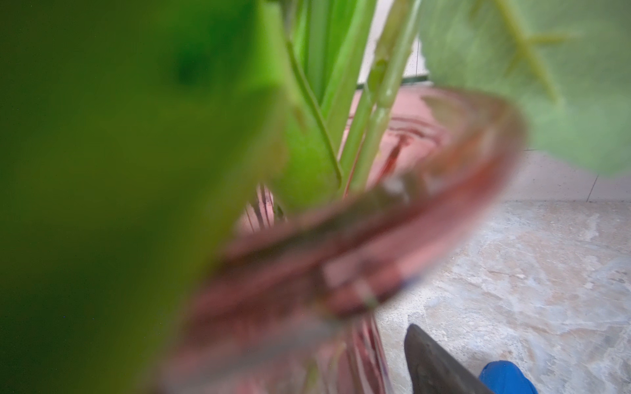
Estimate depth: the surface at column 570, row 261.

24cm

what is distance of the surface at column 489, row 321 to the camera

20cm

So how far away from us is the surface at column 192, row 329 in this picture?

6cm

